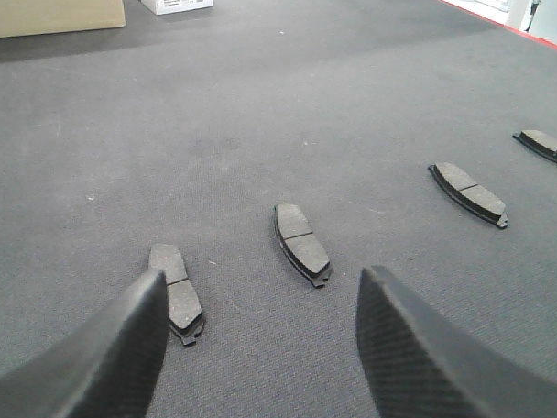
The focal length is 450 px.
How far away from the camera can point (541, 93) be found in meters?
0.736

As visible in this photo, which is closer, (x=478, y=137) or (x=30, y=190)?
(x=30, y=190)

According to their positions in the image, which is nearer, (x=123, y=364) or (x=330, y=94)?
(x=123, y=364)

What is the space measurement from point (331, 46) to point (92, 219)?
595 mm

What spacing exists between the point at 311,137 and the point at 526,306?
0.323 meters

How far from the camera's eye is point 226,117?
65.0 cm

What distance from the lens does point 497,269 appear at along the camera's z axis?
449 mm

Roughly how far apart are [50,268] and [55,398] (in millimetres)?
400

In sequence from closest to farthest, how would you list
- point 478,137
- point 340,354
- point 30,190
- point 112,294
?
point 340,354 → point 112,294 → point 30,190 → point 478,137

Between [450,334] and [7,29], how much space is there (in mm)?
996

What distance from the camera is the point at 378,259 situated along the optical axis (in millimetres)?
453

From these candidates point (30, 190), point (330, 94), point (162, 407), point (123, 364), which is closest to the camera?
point (123, 364)

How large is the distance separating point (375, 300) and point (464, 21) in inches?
41.87

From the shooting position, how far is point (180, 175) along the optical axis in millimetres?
542

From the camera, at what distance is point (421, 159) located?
583 mm

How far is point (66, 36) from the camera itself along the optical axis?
0.868 metres

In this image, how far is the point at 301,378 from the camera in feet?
1.176

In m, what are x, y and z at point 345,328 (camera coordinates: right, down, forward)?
(0.057, 0.101, 0.392)

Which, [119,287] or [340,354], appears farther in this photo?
[119,287]

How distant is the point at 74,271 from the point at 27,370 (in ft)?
1.222

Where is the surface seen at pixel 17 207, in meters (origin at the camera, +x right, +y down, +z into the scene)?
(-0.282, -0.002, 0.488)

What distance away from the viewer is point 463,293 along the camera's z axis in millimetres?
426

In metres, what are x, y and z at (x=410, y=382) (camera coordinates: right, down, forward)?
(0.025, 0.033, 0.089)
